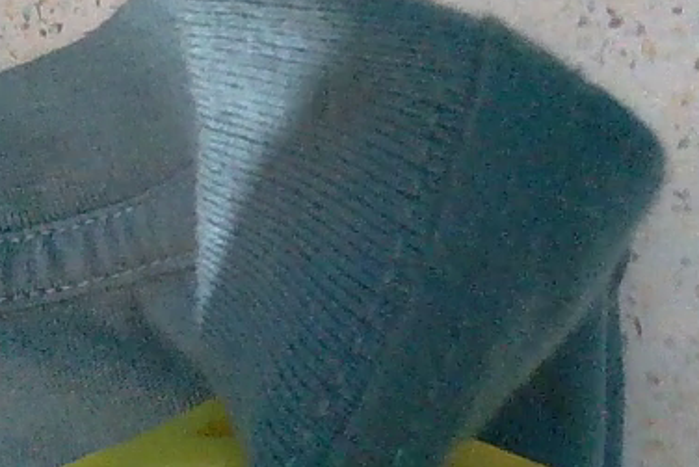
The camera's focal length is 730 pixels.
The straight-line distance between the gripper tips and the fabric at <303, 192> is 4 centimeters.
